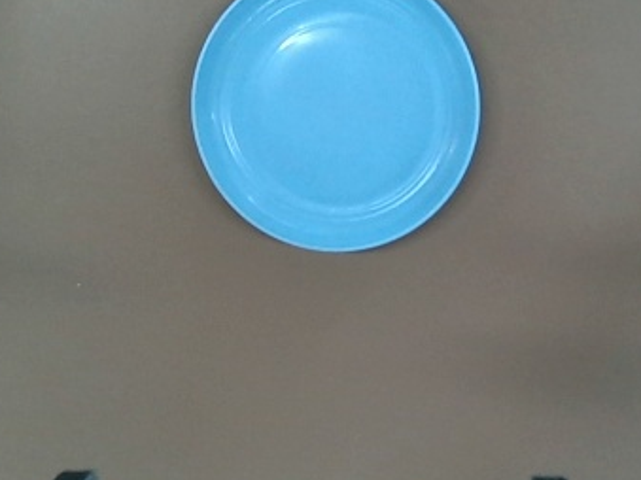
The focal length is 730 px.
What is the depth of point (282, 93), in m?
0.521
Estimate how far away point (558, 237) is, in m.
0.542
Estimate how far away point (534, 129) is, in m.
0.526
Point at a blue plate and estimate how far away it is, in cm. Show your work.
Location: (337, 82)
Endpoints: (193, 105), (479, 105)
Size in the image = 479 - 193 = 286 px
Actual size: about 19.9 cm
Depth = focal length * actual size / size in the image = 730 * 19.9 / 286 = 50.8 cm
